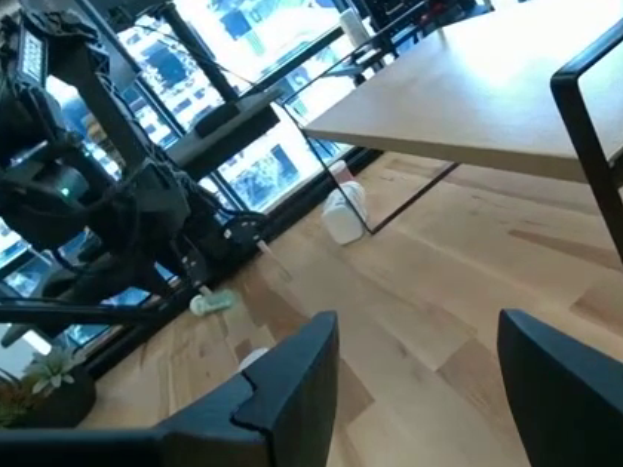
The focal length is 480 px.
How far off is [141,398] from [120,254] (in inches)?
7.15

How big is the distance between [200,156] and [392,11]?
166.2 cm

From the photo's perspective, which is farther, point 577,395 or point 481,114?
point 481,114

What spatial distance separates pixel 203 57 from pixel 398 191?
1.064m

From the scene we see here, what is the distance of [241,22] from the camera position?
3.558 metres

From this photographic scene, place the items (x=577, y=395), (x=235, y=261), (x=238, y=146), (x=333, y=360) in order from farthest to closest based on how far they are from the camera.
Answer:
(x=238, y=146)
(x=235, y=261)
(x=333, y=360)
(x=577, y=395)

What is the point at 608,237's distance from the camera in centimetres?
33.1

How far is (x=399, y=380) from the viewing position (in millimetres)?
350

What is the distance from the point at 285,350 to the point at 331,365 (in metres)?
0.012

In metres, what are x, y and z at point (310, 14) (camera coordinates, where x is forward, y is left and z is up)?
(3.571, -0.006, 1.597)

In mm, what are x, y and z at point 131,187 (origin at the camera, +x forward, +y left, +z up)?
(565, 196, 50)

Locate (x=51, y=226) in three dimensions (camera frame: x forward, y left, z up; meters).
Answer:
(0.494, 0.244, 0.006)

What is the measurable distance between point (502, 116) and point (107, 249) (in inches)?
17.85

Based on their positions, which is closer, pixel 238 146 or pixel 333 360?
pixel 333 360

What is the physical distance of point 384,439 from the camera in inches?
12.32

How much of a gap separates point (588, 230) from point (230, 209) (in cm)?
56.9

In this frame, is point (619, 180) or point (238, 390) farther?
point (619, 180)

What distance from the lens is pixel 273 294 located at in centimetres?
60.6

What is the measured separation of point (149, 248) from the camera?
0.560 meters

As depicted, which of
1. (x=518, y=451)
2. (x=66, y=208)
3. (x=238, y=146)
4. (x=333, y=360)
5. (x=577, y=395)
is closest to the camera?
(x=577, y=395)

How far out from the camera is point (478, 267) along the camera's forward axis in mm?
400

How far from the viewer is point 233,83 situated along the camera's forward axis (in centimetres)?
369.5

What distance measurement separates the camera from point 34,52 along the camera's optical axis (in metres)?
0.605
